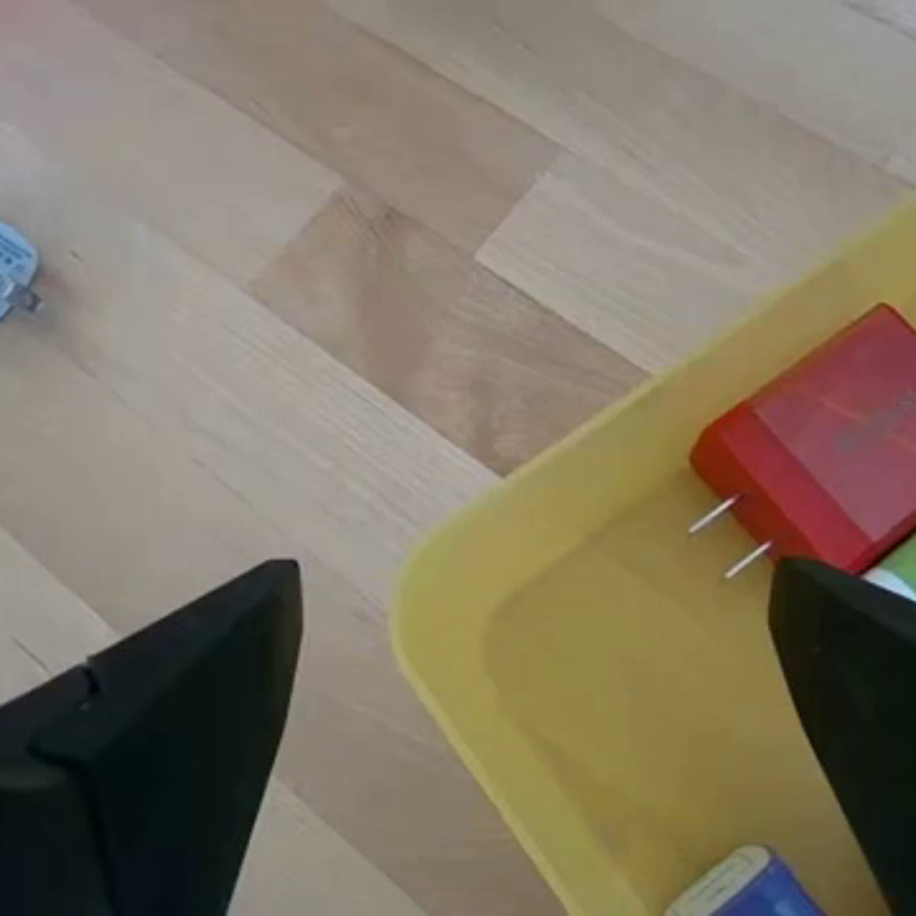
Do I correct left or right to get aligned with the red plug block located at [856, 471]? -> right
tcp to the red plug block located at [856, 471] along the approach axis, how far
Measure in centimeters. Round it. -> 7 cm
